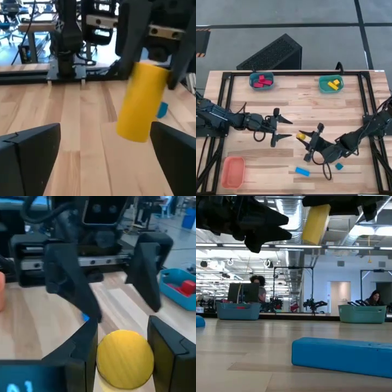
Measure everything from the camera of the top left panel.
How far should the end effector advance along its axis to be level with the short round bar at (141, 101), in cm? about 2.8 centimetres
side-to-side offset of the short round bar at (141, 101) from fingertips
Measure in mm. right 30 millimetres
